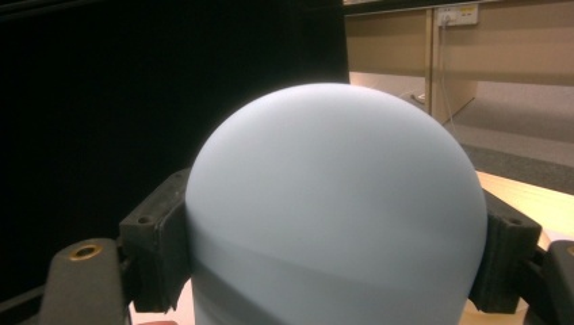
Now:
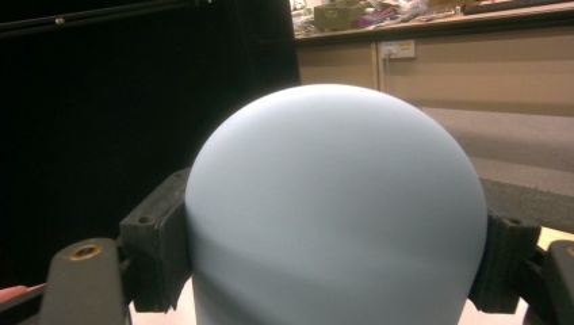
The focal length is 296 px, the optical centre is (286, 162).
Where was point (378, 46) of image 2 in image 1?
[434, 12]
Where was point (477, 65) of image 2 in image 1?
[554, 31]
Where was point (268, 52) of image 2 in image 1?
[314, 20]
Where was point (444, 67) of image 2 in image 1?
[512, 34]
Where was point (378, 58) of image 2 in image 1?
[433, 27]
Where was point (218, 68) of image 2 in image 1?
[262, 38]
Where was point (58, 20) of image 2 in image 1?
out of view
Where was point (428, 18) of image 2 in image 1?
out of view
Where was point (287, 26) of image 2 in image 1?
out of view
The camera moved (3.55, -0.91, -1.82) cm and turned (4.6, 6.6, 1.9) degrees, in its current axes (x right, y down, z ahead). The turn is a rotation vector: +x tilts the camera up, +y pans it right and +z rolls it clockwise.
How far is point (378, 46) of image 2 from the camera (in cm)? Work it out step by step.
In image 1: (434, 12)
Lens distortion: small
With the camera's turn undone = (434, 12) rotated by (-4.6, -6.6, -1.9) degrees = (385, 43)
Parallax in x = 385 − 378 = 7 px, too small to triangulate
Depth by eye ≈ 155.8 cm
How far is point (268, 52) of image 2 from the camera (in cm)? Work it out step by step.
In image 1: (314, 20)
Lens distortion: small
With the camera's turn undone = (314, 20) rotated by (-4.6, -6.6, -1.9) degrees = (275, 48)
Parallax in x = 275 − 268 = 7 px, too small to triangulate
Depth by eye ≈ 136.0 cm
